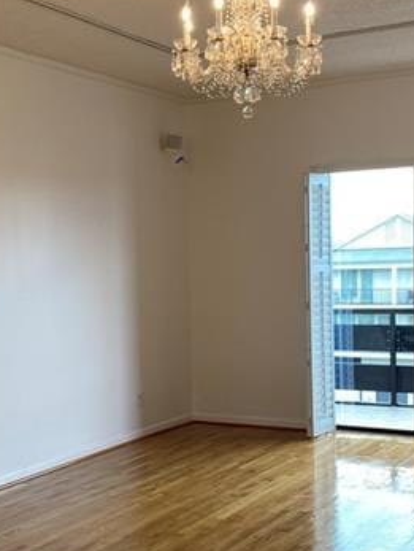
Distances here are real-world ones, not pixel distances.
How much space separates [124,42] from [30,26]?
73 centimetres

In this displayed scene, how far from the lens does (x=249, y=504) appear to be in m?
5.34

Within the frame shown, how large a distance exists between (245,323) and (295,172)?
55.8 inches

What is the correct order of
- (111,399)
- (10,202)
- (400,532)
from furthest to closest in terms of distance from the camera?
1. (111,399)
2. (10,202)
3. (400,532)

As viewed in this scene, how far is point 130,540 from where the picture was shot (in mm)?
4613

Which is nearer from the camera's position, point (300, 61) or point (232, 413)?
point (300, 61)

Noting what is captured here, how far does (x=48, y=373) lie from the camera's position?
6.27 meters

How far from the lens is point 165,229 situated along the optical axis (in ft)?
25.6

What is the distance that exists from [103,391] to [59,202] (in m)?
1.57

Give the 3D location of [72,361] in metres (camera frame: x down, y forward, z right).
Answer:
(0.65, 6.53, -1.03)

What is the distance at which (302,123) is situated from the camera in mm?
7594

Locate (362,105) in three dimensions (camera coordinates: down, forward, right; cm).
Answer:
(-140, 736, 128)

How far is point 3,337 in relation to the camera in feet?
19.2

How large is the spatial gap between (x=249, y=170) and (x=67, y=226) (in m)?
2.02

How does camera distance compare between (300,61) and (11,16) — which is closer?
(300,61)

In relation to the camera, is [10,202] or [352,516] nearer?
[352,516]

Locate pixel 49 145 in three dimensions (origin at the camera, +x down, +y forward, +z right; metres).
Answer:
(-0.95, 6.36, -1.15)

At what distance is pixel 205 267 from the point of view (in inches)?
318

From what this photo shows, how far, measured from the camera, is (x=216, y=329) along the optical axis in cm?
804

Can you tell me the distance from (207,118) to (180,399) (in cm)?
259

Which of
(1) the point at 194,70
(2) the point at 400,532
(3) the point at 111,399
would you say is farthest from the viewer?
(3) the point at 111,399

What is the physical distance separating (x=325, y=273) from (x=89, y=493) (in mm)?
3066

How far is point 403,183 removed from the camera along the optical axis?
7.47 meters
